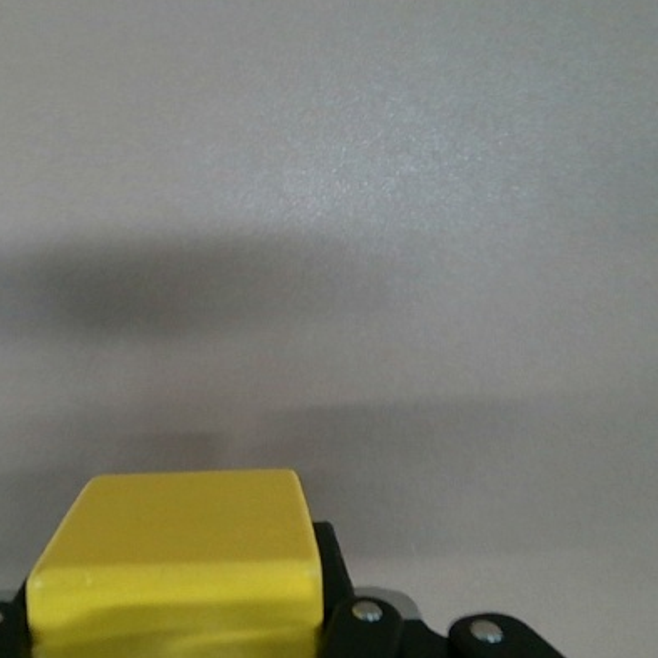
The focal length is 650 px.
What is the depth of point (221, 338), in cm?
19.9
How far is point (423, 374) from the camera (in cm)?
19.8
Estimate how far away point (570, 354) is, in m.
0.196
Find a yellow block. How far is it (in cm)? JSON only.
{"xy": [176, 583], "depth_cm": 10.7}
